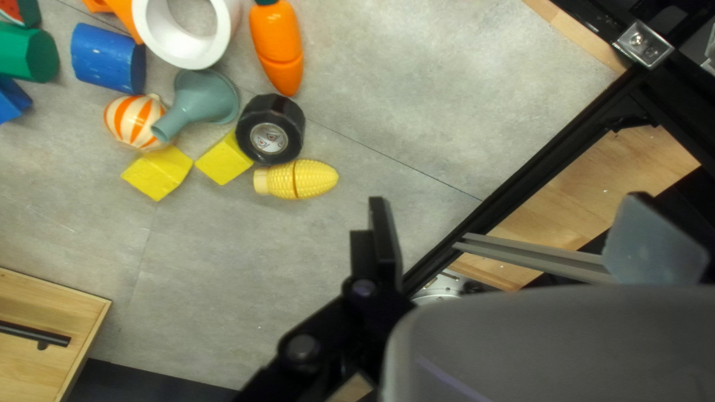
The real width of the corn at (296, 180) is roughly 3.6 cm.
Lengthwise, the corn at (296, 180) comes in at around 7.9 cm.
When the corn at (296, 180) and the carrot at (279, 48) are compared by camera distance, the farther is the corn.
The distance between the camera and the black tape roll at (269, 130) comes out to 32.9 cm.
